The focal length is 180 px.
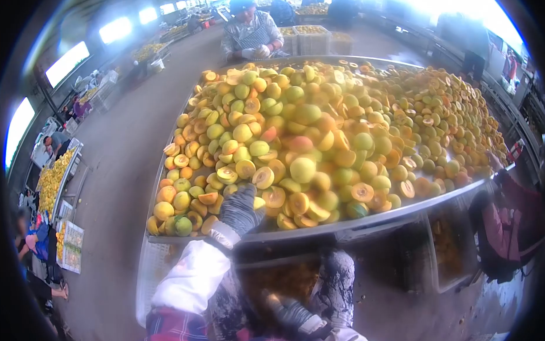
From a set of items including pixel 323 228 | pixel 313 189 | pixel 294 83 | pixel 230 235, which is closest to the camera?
pixel 230 235

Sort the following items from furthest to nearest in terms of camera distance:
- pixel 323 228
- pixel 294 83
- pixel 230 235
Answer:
pixel 294 83 > pixel 323 228 > pixel 230 235

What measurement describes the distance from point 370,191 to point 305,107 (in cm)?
33.5

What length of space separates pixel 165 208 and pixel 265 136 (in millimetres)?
386

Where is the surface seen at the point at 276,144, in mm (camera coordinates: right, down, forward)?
(14, -83, 574)

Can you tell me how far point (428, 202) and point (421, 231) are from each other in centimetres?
30.3

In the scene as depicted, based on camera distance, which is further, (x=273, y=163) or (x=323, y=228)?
(x=273, y=163)

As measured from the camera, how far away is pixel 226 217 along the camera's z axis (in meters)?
0.382

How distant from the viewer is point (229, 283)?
41.7 centimetres

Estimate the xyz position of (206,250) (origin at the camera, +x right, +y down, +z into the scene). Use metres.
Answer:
(-0.127, 0.149, 0.302)

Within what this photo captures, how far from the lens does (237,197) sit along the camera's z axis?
389 mm

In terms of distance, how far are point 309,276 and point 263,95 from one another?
2.278 feet

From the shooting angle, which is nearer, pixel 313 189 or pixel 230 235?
pixel 230 235

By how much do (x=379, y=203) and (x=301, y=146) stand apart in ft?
0.922

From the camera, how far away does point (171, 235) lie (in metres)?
0.461

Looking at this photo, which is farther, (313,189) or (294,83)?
(294,83)

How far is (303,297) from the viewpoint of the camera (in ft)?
1.848

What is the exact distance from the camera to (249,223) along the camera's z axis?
0.380m

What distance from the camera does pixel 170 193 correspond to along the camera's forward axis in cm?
51.6

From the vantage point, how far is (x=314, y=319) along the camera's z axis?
0.305m

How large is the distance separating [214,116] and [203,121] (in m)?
0.086

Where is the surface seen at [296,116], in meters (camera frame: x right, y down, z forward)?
(0.079, -0.183, 0.586)

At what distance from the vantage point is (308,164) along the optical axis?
0.456 meters
